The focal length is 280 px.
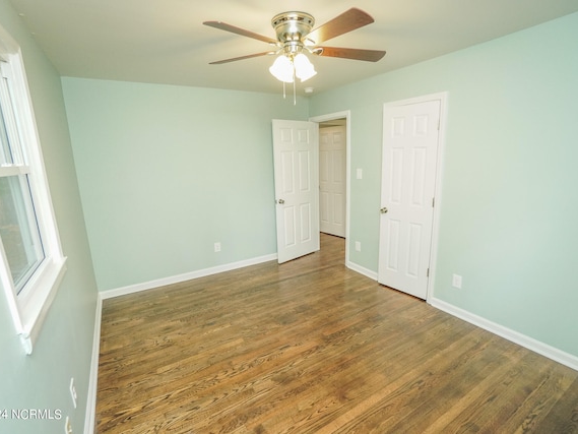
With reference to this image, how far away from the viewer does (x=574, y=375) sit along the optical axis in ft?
6.31

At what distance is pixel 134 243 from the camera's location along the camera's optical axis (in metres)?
3.36

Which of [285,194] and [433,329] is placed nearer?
[433,329]

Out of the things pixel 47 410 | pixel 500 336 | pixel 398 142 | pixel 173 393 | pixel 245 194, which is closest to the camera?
pixel 47 410

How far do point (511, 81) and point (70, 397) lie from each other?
11.3 feet

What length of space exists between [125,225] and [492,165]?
3731mm

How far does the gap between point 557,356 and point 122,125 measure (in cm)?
447

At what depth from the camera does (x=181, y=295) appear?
3311mm

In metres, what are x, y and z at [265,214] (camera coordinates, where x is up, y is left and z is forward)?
(0.03, 0.34, 4.24)

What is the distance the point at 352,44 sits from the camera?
218 centimetres

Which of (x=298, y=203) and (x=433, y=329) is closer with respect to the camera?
(x=433, y=329)

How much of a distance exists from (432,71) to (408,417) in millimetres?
2789

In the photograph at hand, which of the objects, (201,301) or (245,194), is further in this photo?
(245,194)

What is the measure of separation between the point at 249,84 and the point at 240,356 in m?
2.95

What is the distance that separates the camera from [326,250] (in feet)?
15.6

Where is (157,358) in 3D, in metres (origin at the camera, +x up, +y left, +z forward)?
(-1.12, 1.04, 2.27)

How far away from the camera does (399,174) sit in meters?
3.04

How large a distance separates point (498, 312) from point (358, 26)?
2499 mm

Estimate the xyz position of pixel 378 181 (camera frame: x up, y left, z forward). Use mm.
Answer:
(422, -1066, 3328)

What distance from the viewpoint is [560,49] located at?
6.09ft

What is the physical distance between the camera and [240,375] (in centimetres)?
205

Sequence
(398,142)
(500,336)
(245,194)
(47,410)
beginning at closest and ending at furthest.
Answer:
(47,410), (500,336), (398,142), (245,194)

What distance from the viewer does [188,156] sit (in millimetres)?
3532
